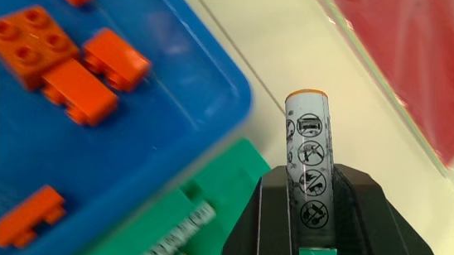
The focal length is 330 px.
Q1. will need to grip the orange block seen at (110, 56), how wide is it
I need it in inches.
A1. Roughly 0.9 in.

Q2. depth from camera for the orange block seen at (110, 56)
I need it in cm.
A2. Roughly 18.8 cm.

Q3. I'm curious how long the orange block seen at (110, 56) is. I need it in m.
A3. Roughly 0.035 m.

